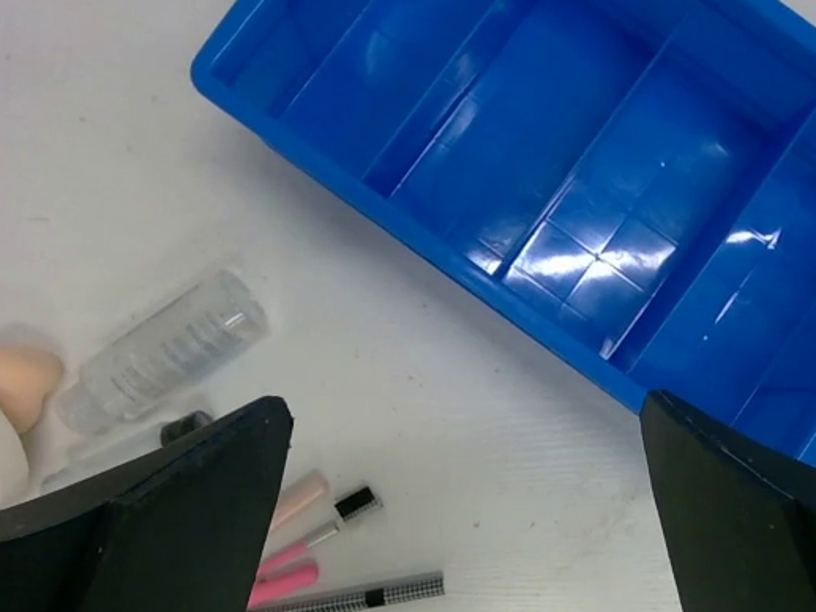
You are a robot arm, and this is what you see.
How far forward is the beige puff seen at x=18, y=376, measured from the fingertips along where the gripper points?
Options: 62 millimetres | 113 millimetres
113 millimetres
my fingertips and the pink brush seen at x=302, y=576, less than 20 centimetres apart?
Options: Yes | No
No
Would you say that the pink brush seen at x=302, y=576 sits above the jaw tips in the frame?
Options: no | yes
no
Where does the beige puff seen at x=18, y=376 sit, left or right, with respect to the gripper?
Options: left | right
left
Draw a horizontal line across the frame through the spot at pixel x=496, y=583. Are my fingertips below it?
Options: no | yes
no
